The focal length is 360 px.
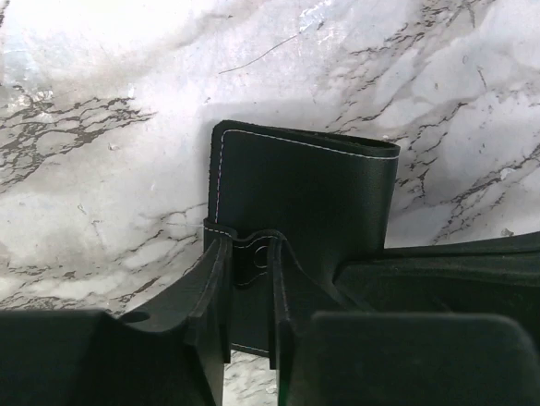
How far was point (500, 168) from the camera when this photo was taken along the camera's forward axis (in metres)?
0.198

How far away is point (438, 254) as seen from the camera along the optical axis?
140 millimetres

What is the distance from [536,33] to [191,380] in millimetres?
218

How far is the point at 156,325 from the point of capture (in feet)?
0.209

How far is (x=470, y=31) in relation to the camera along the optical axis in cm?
16.9

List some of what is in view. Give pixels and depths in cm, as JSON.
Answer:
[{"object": "black card holder", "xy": [303, 193], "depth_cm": 14.3}]

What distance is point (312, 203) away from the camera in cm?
14.3

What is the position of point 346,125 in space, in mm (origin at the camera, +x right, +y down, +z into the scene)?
(35, -36, 168)

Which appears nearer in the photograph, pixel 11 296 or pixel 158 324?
pixel 158 324

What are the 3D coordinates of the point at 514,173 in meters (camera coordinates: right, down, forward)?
(0.138, -0.017, 0.202)

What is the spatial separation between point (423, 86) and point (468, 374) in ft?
0.549

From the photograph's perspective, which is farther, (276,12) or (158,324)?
(276,12)

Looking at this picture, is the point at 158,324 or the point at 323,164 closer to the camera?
the point at 158,324

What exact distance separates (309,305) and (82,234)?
11.5 centimetres

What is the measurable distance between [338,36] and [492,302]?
0.119 meters

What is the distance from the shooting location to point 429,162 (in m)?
0.185

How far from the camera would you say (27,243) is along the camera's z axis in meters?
0.148

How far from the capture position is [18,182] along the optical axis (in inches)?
5.53
